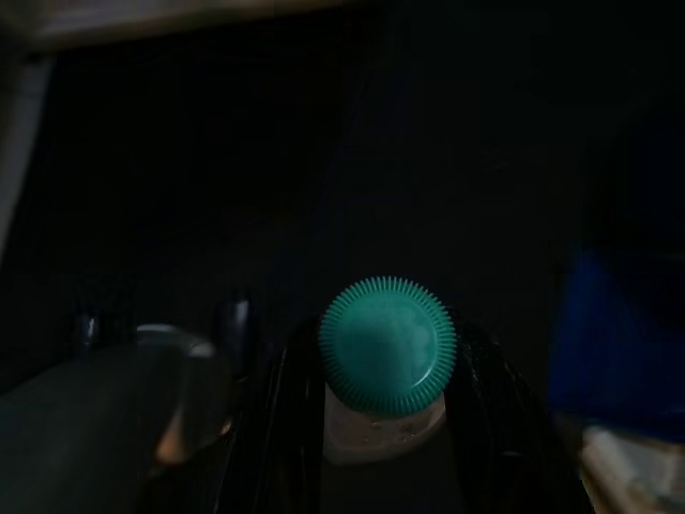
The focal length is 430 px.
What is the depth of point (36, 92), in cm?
77.1
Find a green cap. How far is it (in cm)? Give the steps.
Position in the image: (386, 332)
Edge pixels: (387, 277), (387, 414)
Apparent size = 414 - 277 = 137 px
Physical size: about 2.8 cm
Distance = focal length * physical size / apparent size = 430 * 2.8 / 137 = 8.8 cm
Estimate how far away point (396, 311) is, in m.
0.082
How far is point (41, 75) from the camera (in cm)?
77.4
